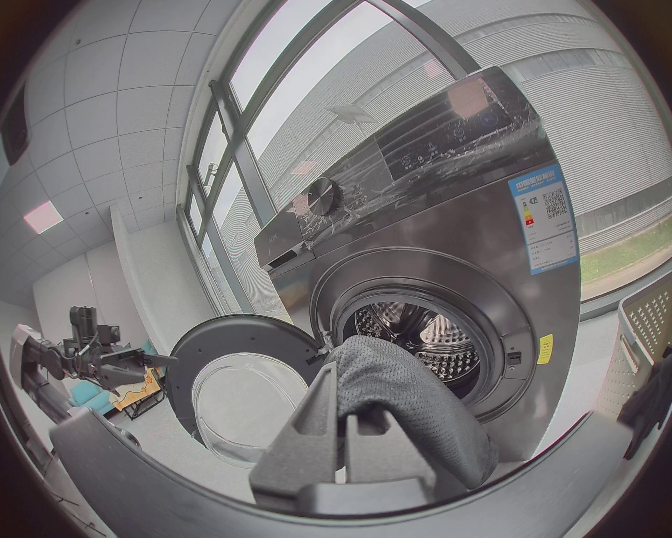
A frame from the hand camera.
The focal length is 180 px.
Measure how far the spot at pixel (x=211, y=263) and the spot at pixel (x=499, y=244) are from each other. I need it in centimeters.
Roughly 383.7 centimeters

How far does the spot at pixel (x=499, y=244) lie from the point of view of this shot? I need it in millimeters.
Roughly 161 millimeters

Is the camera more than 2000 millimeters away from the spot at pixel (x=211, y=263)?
Yes

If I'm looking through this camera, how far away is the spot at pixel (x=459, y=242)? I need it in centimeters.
Roughly 18.9 centimeters

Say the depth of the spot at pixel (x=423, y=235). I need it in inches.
Roughly 8.4 inches

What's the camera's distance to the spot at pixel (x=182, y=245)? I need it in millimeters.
Roughly 3074 millimeters

